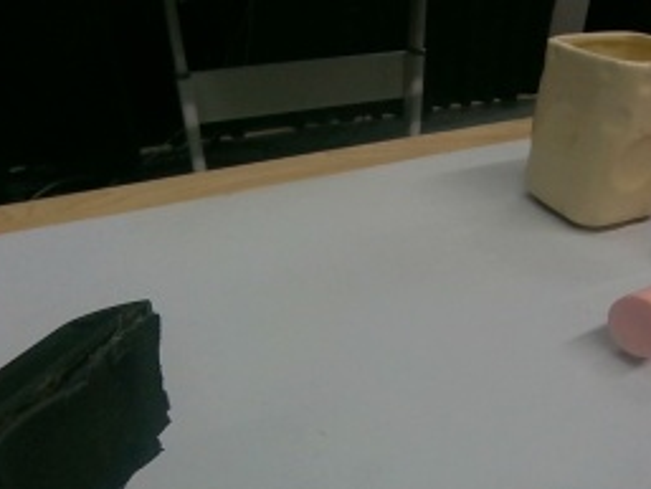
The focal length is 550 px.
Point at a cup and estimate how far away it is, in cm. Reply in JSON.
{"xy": [624, 82], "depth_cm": 31.5}
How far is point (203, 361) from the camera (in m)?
0.265
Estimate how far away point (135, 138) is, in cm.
153.2
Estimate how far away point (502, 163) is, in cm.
47.2
